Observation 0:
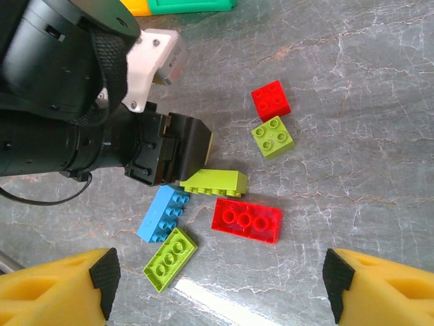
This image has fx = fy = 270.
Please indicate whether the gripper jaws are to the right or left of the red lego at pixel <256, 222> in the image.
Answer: Left
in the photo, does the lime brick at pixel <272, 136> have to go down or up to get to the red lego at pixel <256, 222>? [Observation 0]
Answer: Down
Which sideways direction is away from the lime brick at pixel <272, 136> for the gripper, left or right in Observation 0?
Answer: Left
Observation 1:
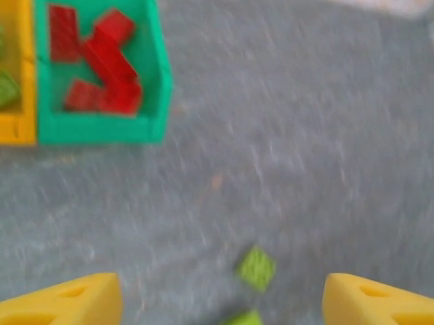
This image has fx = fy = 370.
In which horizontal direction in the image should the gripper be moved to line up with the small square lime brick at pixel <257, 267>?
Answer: Right
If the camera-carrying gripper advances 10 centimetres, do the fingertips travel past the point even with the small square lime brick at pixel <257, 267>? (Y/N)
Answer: N
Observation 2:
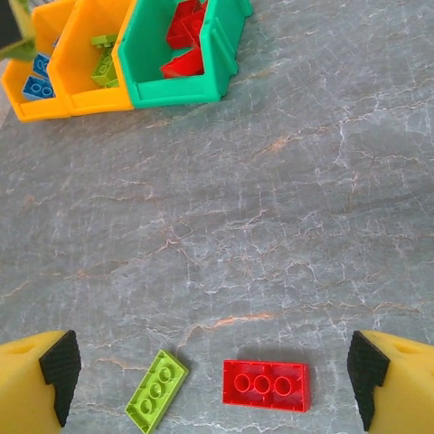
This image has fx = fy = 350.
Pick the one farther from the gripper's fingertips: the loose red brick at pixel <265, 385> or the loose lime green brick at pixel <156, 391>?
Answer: The loose lime green brick
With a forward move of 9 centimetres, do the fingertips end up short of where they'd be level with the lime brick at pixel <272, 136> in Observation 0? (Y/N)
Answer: Y
